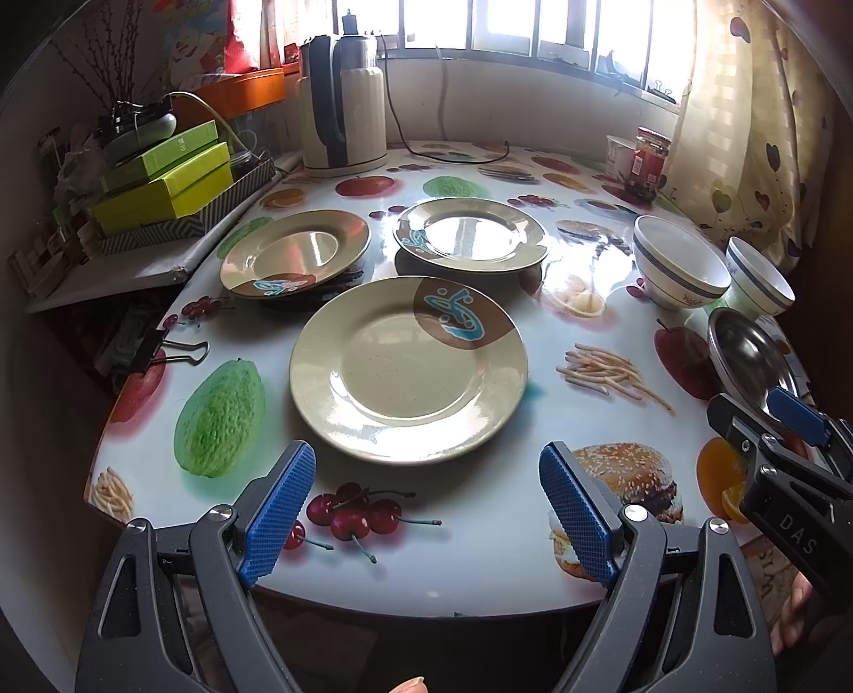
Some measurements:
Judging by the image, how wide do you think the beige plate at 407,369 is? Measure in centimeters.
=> 14.6
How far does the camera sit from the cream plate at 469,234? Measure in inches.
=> 12.0
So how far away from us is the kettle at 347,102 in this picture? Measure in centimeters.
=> 35.7
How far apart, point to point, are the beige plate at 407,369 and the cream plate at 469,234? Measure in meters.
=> 0.171
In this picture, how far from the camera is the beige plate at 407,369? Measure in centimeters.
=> 20.5
